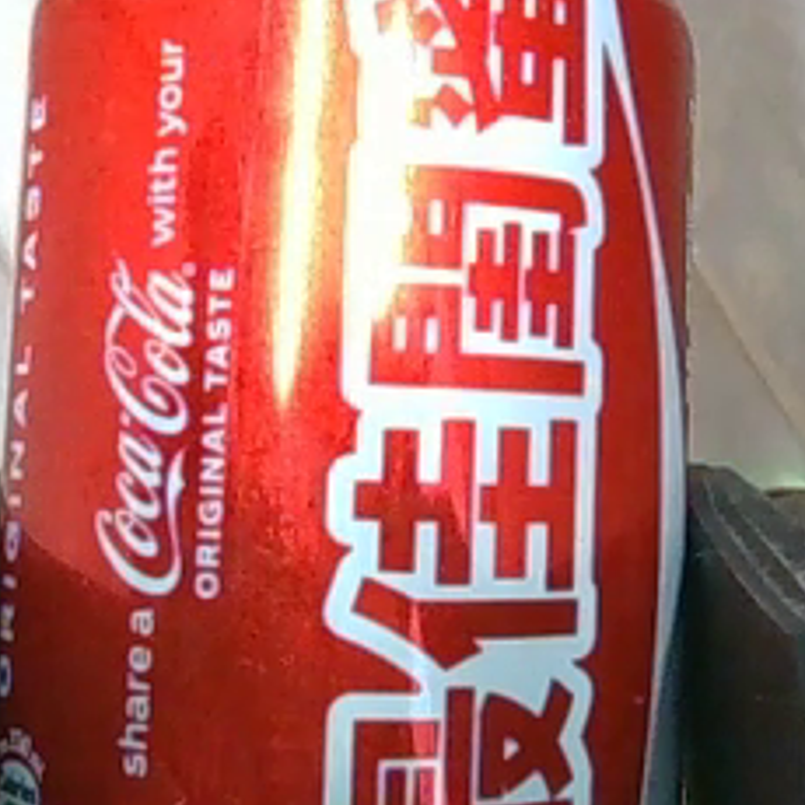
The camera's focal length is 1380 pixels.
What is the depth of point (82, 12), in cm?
11.5
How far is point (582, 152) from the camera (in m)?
0.112
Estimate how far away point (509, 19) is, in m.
0.109
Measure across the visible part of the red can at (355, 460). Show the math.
True span ~ 5.8 cm
Endpoints: (7, 445), (685, 475)
Span in pixels = sqrt((685 - 7)**2 + (475 - 445)**2) = 679 px
